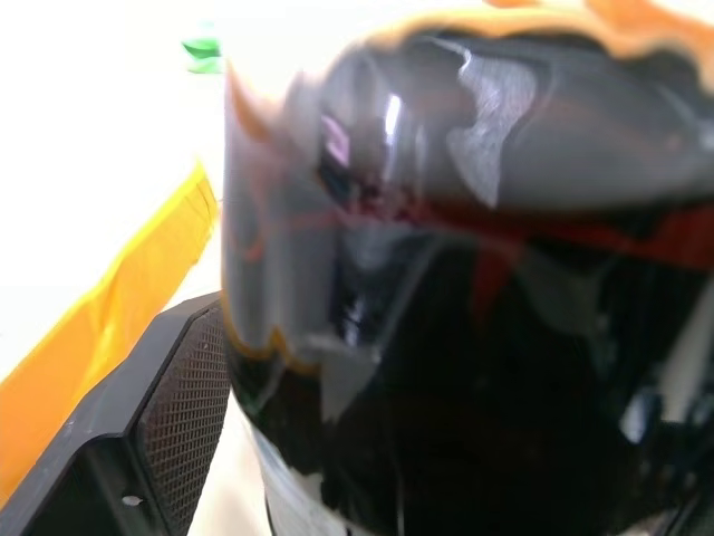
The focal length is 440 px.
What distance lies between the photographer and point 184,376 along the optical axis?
70 millimetres

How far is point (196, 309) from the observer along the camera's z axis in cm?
7.6

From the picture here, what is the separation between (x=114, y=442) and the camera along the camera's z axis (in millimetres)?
57

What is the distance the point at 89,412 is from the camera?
0.058m

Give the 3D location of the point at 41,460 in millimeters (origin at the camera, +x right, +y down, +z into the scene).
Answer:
(-40, 25, 56)

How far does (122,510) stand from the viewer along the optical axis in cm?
6.1

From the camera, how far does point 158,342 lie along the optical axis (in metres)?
0.069

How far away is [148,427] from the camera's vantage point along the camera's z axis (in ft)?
0.198

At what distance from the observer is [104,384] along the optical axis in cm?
6.3

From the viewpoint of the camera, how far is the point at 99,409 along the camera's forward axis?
59 mm
